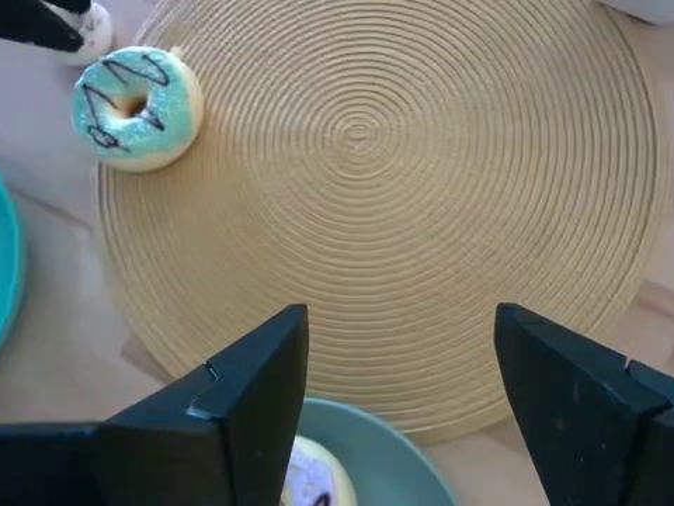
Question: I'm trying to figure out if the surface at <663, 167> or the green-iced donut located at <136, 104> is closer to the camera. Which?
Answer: The surface at <663, 167>

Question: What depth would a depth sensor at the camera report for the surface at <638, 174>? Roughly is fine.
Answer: 252 millimetres

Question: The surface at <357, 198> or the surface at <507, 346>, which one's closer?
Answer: The surface at <507, 346>

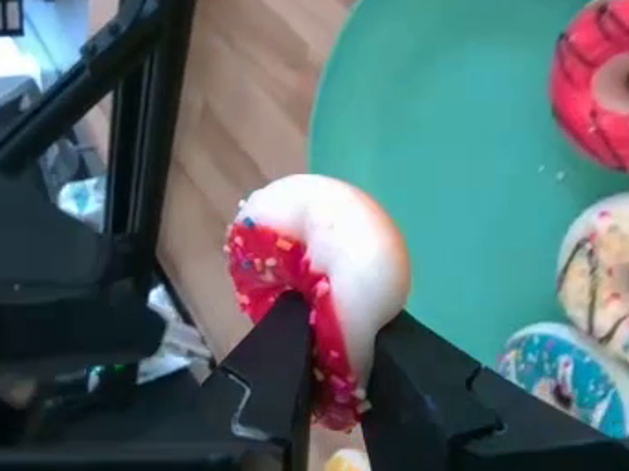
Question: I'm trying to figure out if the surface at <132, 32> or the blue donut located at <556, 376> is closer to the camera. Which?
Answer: The blue donut located at <556, 376>

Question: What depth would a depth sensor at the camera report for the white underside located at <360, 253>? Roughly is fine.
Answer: 94 millimetres

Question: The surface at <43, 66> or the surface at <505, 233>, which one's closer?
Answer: The surface at <505, 233>

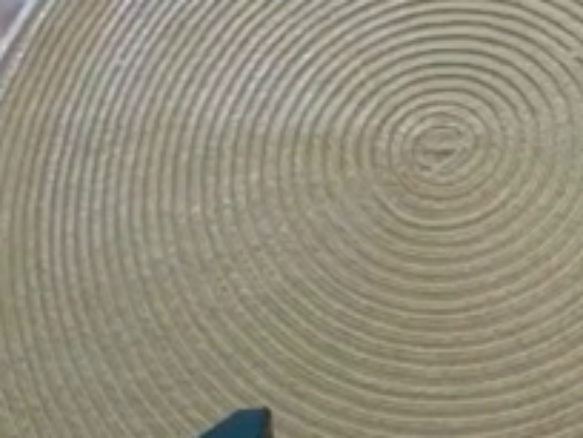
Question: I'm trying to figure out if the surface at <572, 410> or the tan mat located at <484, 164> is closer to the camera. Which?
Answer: The surface at <572, 410>

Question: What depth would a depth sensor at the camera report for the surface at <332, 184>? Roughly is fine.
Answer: 309 millimetres

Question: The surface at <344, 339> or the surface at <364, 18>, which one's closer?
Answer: The surface at <344, 339>

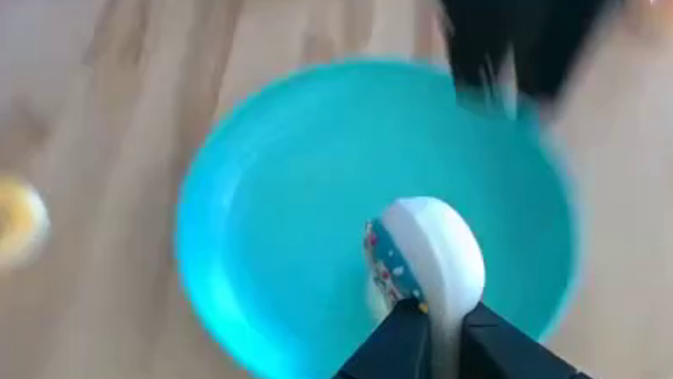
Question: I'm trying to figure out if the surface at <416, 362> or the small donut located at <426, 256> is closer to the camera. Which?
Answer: The surface at <416, 362>

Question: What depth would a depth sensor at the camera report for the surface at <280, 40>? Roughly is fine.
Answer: 376 millimetres

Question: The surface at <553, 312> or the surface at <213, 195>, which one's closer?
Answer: The surface at <553, 312>

